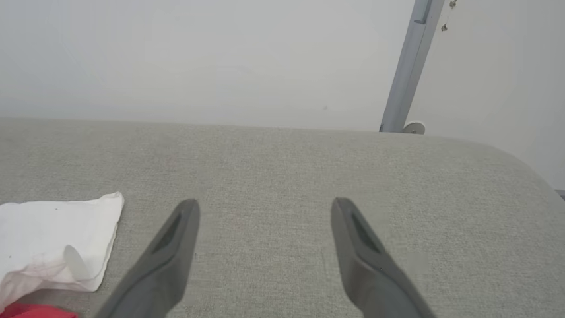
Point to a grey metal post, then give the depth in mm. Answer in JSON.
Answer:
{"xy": [420, 27], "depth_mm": 550}

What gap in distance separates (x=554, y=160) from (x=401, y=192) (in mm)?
632

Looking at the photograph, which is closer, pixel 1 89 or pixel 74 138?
pixel 74 138

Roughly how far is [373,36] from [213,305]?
44.9 centimetres

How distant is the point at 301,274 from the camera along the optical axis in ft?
0.812

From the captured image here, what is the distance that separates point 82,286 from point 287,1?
17.09 inches

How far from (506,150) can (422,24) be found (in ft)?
1.183

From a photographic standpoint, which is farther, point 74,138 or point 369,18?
point 369,18

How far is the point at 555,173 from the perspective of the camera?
762 millimetres

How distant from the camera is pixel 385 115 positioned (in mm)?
648

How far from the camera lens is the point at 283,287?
0.238 m

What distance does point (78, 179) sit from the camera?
1.008 ft

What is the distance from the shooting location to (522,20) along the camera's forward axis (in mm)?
555

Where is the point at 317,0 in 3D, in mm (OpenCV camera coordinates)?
(50, -231, 473)

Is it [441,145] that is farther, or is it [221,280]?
[441,145]

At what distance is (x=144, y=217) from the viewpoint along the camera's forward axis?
27.6 cm

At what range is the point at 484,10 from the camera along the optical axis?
21.46 inches

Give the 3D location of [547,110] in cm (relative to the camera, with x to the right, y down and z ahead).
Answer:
(52.2, -9.6, 66.2)
